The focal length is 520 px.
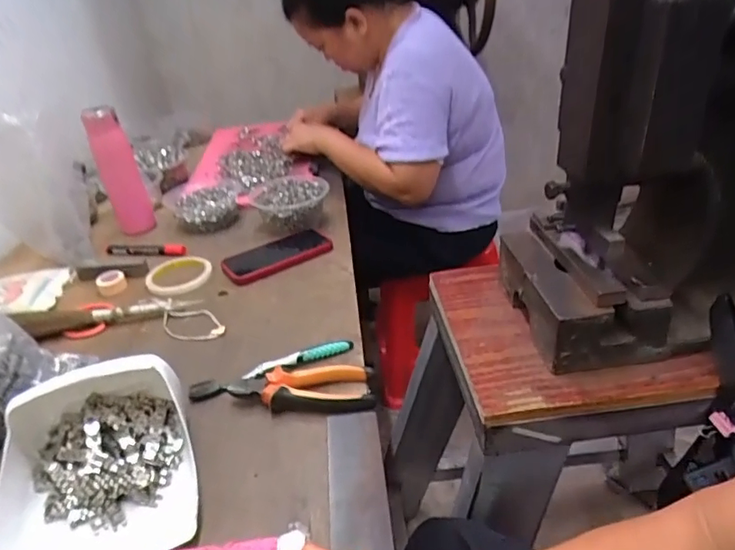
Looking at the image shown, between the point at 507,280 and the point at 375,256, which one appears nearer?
the point at 507,280

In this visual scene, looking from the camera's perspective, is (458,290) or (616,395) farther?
(458,290)

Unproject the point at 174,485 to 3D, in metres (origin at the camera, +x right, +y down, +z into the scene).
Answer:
(-0.169, 0.184, 0.452)

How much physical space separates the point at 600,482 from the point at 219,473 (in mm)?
1015

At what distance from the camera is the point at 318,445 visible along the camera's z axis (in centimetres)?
49.0

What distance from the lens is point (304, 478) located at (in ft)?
1.508

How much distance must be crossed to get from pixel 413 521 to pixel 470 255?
62.7 centimetres

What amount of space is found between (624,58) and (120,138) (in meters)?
0.769

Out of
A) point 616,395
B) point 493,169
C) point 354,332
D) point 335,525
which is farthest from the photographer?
point 493,169

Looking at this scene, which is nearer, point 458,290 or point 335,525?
point 335,525

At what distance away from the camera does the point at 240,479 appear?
0.468m

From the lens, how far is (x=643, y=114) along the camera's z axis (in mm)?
489

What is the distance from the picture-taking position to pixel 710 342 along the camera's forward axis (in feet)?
1.935

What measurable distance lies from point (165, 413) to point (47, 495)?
0.374 ft

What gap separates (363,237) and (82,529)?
90.0cm

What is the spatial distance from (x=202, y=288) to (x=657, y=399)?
0.588 m

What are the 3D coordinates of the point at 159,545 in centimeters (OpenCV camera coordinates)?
(-16.6, 21.6, 41.3)

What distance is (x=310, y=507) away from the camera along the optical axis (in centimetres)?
43.6

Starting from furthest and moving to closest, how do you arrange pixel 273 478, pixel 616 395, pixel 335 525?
pixel 616 395, pixel 273 478, pixel 335 525

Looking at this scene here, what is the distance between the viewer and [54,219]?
0.846 meters

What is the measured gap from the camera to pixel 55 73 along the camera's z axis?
1225mm

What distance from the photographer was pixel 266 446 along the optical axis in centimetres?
49.9

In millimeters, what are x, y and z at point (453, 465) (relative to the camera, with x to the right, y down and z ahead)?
(184, 407, 1105)
